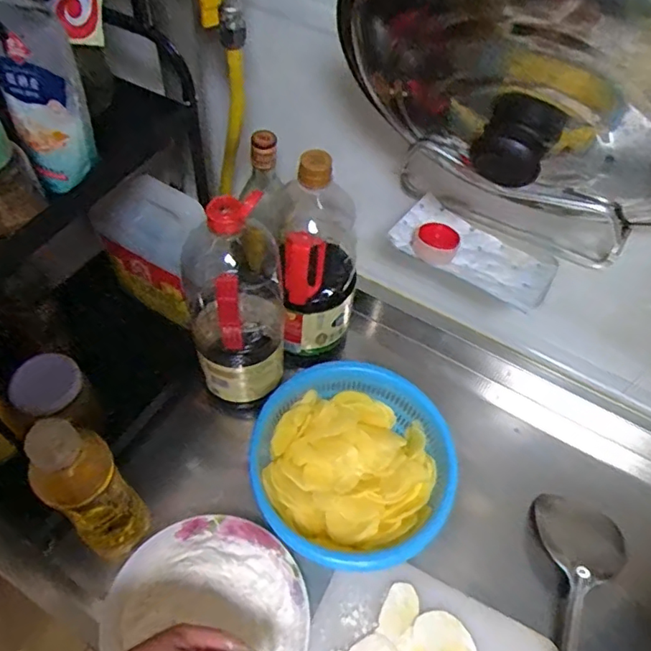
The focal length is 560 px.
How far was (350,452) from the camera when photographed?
637mm

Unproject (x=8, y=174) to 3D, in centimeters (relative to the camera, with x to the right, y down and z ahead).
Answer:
(-23.6, -11.2, 40.7)

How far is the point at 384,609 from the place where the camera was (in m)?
0.580

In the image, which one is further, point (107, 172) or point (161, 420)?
point (161, 420)

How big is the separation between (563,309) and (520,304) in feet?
0.552

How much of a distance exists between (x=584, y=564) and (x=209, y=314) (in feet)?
1.617

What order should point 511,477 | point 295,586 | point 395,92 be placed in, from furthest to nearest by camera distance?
point 511,477, point 295,586, point 395,92

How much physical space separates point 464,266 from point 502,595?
0.708m

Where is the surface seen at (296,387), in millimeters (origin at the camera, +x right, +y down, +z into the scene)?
(-34, 70, 628)

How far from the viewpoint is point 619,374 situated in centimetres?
66.8

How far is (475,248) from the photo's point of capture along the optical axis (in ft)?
1.937

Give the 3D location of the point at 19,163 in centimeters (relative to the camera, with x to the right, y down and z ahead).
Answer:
(-22.7, -12.0, 40.6)

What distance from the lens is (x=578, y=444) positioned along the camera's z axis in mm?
737

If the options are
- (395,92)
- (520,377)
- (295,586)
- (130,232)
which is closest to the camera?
(395,92)

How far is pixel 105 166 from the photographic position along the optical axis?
1.552 feet

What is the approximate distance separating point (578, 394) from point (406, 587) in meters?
0.322

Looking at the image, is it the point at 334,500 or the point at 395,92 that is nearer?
the point at 395,92

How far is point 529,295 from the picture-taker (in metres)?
0.563

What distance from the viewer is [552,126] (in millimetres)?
407

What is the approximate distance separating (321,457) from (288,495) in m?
0.057

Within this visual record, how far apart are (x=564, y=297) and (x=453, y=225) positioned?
18.4 cm

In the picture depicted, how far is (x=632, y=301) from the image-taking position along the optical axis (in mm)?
638

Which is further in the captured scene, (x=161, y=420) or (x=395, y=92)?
(x=161, y=420)
